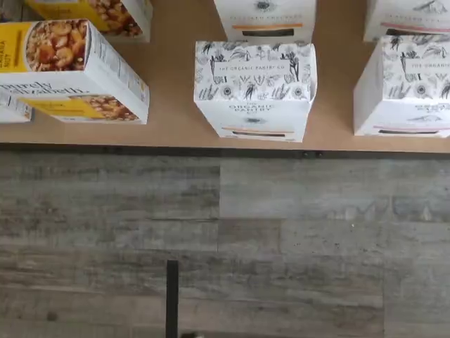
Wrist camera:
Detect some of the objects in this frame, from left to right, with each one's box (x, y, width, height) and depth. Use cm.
1. white patterned cracker box: [0, 19, 150, 105]; 43.3 cm
2. white patterned cracker box: [0, 92, 33, 31]; 60.4 cm
3. white patterned cracker box: [194, 42, 123, 100]; 42.6 cm
4. white patterned cracker box: [215, 0, 101, 44]; 54.8 cm
5. white patterned cracker box: [354, 35, 96, 102]; 41.1 cm
6. white patterned cracker box: [364, 0, 86, 42]; 52.4 cm

